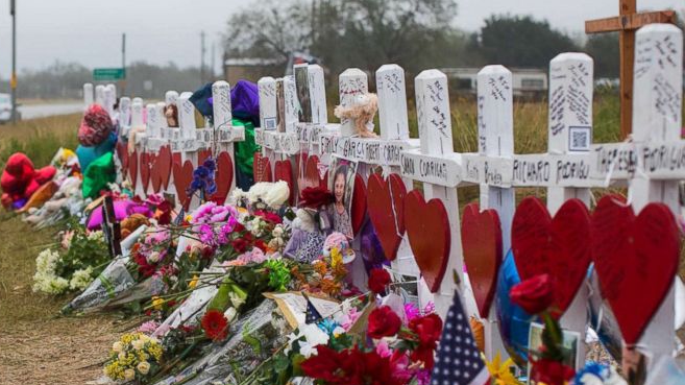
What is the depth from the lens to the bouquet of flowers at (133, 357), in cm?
509.0
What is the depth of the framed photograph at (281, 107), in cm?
650.4
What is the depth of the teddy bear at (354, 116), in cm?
521.9
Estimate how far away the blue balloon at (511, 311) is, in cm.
358.8
